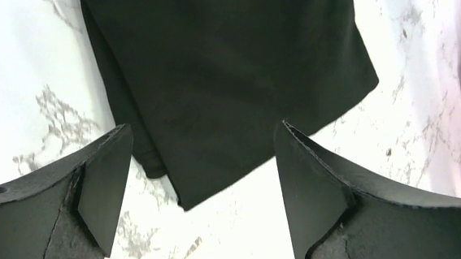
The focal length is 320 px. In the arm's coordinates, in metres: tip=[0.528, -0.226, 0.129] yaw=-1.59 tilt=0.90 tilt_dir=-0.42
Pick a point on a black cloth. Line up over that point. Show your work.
Black cloth: at (225, 40)
Spot straight below the gripper: (150, 110)
Offset right in the image ≈ 0.060 m
Offset up in the image ≈ 0.051 m
Image right, in the arm's axes = (cos(yaw), sin(yaw)) = (cos(-1.59), sin(-1.59)) = (-0.019, -1.000)
Image up, in the arm's axes = (-sin(yaw), cos(yaw)) = (1.000, -0.019)
Move = offset right × image right + offset up × image up = 0.060 × (-0.019, -1.000) + 0.051 × (1.000, -0.019) = (0.050, -0.061) m
Goal = tip + move = (0.528, -0.226) + (0.050, -0.061) = (0.578, -0.287) m
Length of the move = √(0.050² + (-0.061)²) = 0.079 m
Lined up to begin with (within 0.02 m)? 0.079 ≥ 0.02, so no
